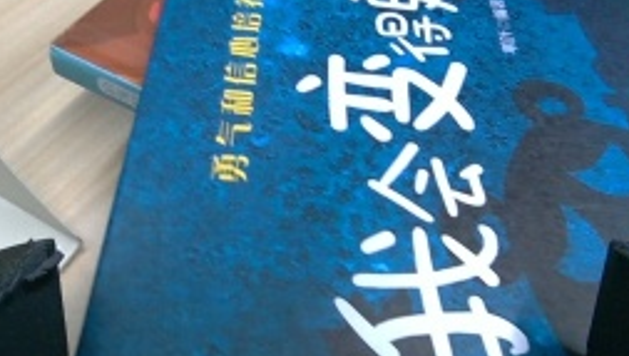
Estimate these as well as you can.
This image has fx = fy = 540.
The camera is separated from the orange-brown cover at column 110, row 46 by 14.0 centimetres.
The camera is separated from pixel column 443, row 324 by 8.6 centimetres.
The camera is separated from pixel column 578, row 304 by 9.2 centimetres.
The camera is separated from pixel column 336, row 138 by 10.6 centimetres.
The camera is separated from pixel column 312, row 165 by 10.1 centimetres.
The camera is separated from pixel column 8, row 38 by 18.9 centimetres.
